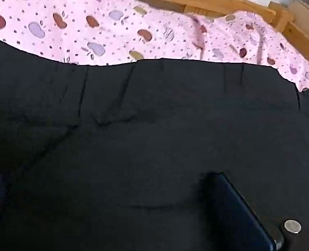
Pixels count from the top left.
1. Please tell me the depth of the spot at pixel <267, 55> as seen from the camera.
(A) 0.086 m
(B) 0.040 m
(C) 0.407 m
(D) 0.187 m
(C)
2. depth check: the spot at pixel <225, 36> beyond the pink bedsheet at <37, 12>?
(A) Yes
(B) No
(A)
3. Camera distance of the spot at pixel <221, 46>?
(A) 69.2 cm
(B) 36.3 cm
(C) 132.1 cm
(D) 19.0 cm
(B)
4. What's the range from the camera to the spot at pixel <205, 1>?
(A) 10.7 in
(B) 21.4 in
(B)
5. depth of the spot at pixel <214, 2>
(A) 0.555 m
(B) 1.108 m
(A)
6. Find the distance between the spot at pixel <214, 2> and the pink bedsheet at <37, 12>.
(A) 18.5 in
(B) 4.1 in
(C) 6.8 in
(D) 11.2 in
(A)
